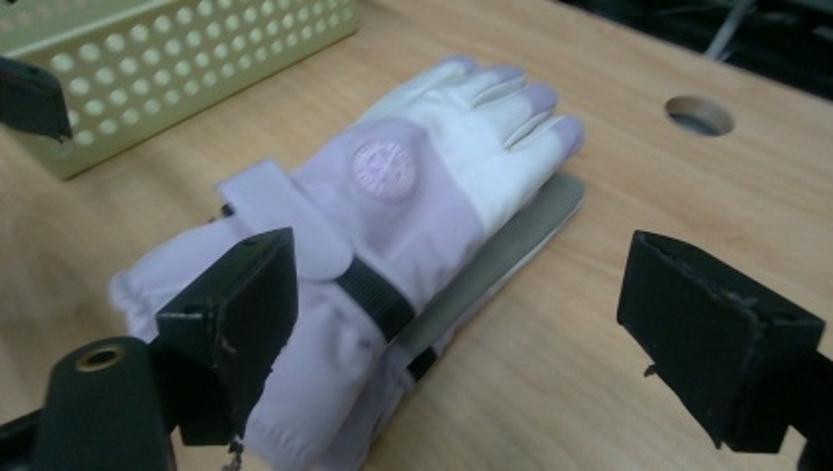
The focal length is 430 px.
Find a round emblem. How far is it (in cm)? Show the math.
Location: (384, 161)
Edges: (352, 170), (413, 170)
Span in pixels = 413 − 352 = 61 px
Actual span ≈ 2.6 cm
Depth = focal length × actual span ÷ span in pixels = 430 × 2.6 ÷ 61 = 18.3 cm
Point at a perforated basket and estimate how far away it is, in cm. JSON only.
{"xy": [146, 57], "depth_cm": 27.0}
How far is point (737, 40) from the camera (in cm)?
147.5
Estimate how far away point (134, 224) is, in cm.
25.7
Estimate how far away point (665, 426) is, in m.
0.192
